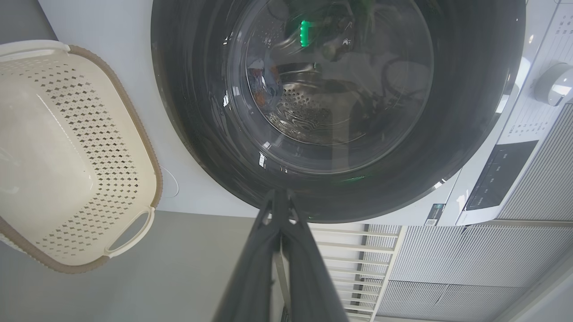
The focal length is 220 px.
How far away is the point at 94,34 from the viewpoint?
0.33 metres

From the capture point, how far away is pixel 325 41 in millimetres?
322

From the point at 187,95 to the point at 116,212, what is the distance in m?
0.25

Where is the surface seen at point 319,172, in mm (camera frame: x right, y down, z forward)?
(63, 33, 396)

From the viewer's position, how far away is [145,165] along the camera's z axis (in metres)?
0.42

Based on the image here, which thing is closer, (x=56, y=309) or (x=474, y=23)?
(x=474, y=23)

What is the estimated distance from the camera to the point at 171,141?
0.43 meters

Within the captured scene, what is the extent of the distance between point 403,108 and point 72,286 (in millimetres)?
627

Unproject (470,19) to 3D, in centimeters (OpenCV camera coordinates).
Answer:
(21.7, -15.7, 24.3)

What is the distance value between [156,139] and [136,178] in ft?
0.27

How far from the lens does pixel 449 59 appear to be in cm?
27.2

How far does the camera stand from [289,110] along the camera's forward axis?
1.269 feet

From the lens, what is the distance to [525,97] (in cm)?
29.9

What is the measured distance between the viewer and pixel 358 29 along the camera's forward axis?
1.001 ft

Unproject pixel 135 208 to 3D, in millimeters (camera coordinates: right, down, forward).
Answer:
(-270, 99, 395)

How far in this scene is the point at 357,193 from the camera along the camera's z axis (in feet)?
1.25

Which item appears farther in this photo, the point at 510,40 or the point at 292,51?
the point at 292,51

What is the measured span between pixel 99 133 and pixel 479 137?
1.972 ft

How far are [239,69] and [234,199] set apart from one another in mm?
275

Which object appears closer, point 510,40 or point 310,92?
point 510,40

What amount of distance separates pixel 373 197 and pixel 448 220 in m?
0.20
